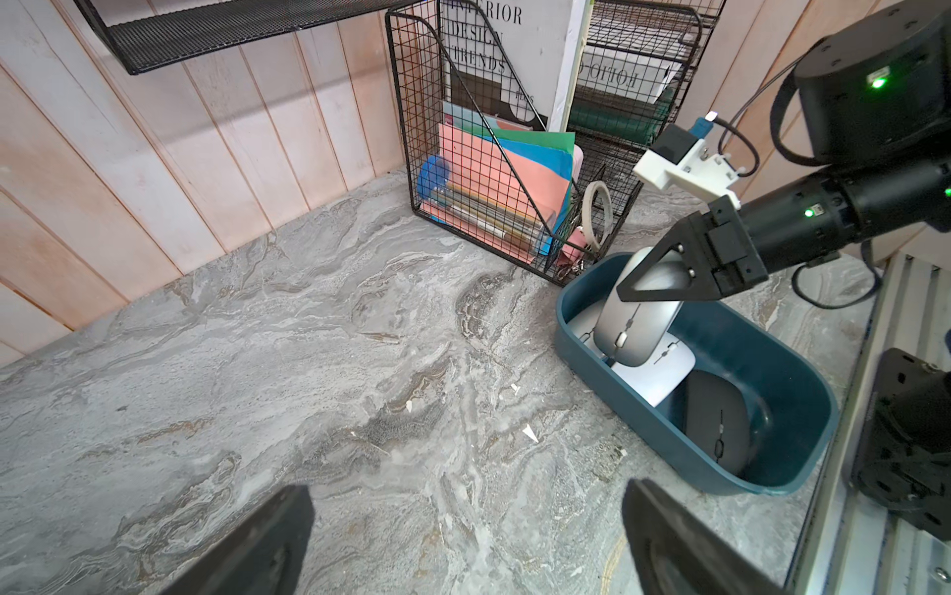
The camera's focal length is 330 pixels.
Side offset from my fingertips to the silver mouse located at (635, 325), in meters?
0.163 m to the right.
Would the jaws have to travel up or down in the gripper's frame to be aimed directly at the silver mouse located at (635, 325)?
Down.
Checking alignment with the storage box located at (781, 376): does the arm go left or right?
Right.
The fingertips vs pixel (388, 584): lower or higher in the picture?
Higher.
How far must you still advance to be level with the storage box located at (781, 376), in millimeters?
212 mm.
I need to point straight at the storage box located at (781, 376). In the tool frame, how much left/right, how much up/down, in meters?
0.325 m to the right, then 0.129 m down.
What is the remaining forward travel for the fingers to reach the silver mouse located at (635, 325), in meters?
0.217 m.
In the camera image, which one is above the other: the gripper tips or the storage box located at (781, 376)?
The storage box located at (781, 376).
